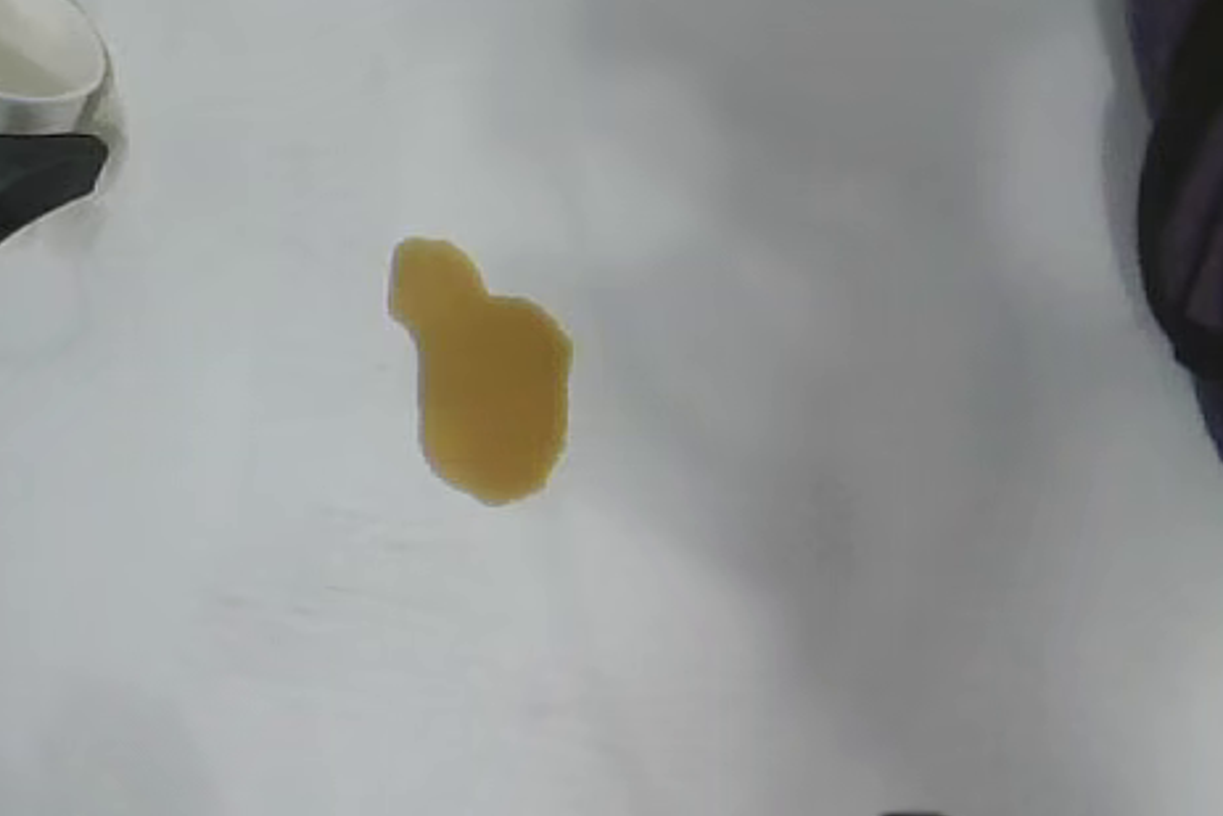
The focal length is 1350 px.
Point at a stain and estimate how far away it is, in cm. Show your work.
Position in the image: (489, 352)
Edge pixels: (463, 254), (521, 498)
Apparent size = sqrt((521 - 463)^2 + (498 - 254)^2) = 251 px
Physical size: about 6.7 cm
Depth = focal length * physical size / apparent size = 1350 * 6.7 / 251 = 36.0 cm
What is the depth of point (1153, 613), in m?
0.26
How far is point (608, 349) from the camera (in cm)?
33.3
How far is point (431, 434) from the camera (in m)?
0.38
